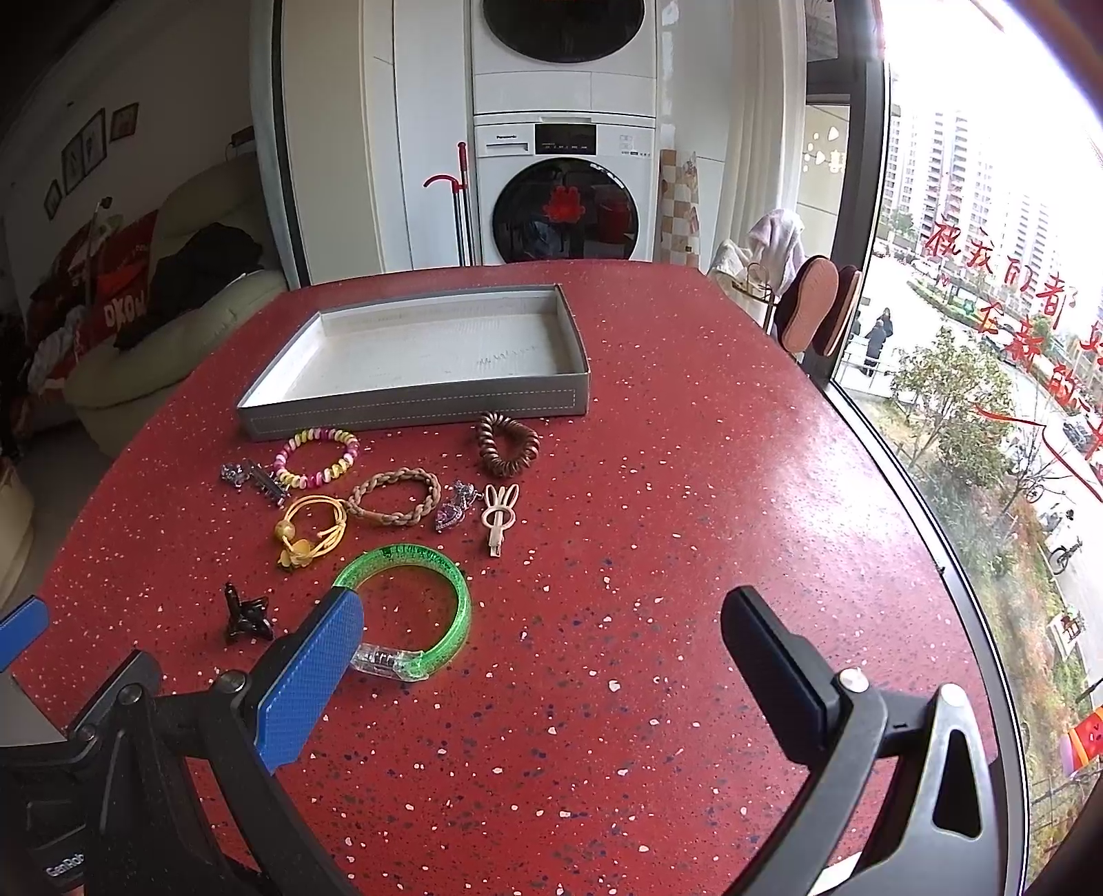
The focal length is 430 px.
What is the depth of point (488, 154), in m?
1.083
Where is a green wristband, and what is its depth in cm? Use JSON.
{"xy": [373, 657], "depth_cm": 16.7}
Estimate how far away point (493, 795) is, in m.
0.136
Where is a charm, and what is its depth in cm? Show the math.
Position in the image: (465, 495)
Edge pixels: (441, 531), (469, 484)
Span in pixels = √((469 − 441)² + (531 − 484)²) = 55 px
True span ≈ 3.2 cm
Distance from the camera = focal length × true span / span in pixels = 430 × 3.2 / 55 = 25.0 cm
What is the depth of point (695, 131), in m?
1.078
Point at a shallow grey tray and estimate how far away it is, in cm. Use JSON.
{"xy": [438, 355], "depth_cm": 38.9}
